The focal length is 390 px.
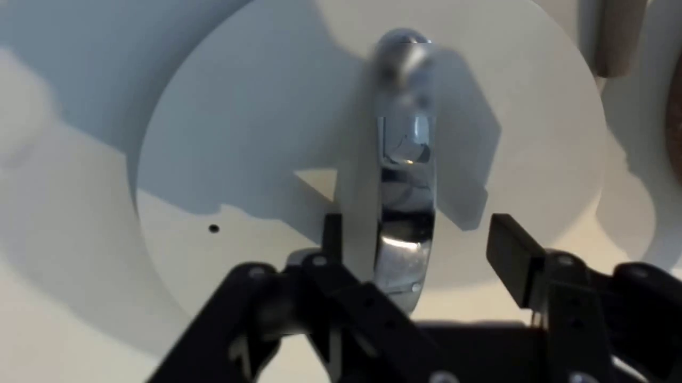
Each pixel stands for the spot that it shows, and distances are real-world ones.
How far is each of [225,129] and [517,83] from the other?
0.367 ft

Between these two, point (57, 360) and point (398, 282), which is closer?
point (398, 282)

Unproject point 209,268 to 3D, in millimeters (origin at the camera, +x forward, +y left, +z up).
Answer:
(173, 60, -33)

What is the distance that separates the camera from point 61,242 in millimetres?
176

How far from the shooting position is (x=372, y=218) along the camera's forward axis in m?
0.168

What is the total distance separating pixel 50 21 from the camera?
0.135 m

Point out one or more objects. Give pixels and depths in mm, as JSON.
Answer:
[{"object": "lid", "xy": [532, 132], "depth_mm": 160}]

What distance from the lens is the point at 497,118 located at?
0.511 ft

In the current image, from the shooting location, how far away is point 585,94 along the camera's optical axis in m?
0.154

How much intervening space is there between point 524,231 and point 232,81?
119 mm

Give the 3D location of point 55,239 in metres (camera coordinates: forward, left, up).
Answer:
(0.174, 0.129, -0.021)

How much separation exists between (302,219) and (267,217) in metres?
0.015

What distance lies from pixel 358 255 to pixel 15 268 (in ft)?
0.517

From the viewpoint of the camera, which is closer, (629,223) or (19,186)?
(19,186)

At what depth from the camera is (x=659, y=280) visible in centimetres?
11.1

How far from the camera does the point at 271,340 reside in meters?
0.116

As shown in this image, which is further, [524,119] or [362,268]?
[362,268]

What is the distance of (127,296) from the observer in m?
0.194
